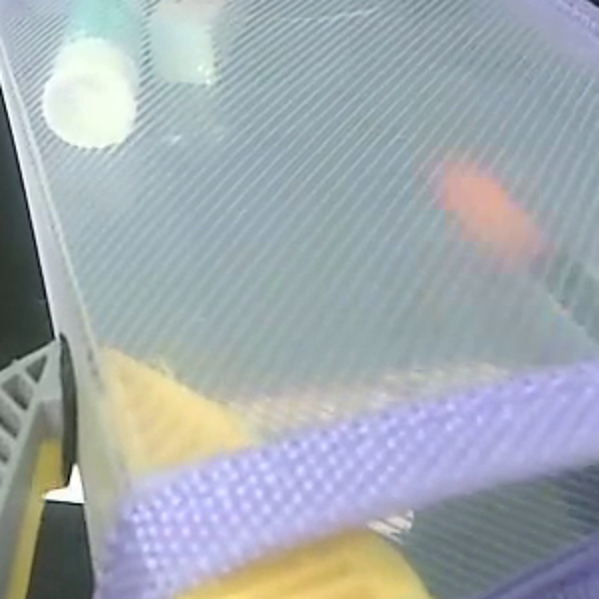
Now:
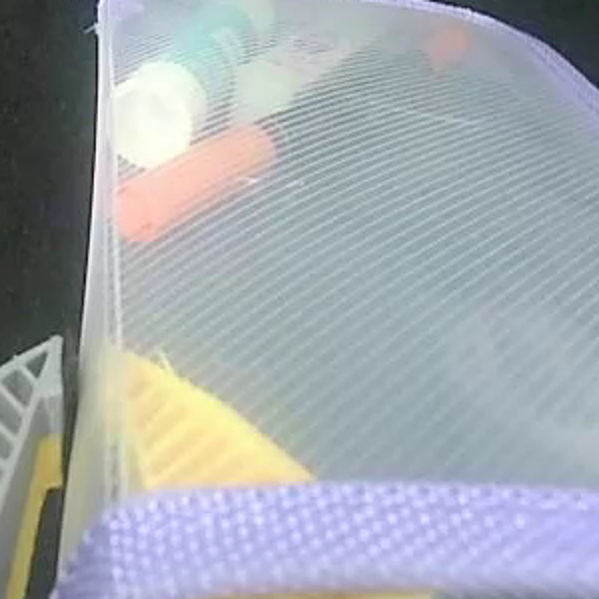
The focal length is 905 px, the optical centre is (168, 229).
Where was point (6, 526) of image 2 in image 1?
on the gripper
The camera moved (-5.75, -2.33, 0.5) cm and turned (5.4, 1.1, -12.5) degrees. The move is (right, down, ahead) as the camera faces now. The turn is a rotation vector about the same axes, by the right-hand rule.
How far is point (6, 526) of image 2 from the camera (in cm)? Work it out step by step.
Same point in image 1: it moves with the camera, so can't triangulate
Depth ~ 9.5 cm
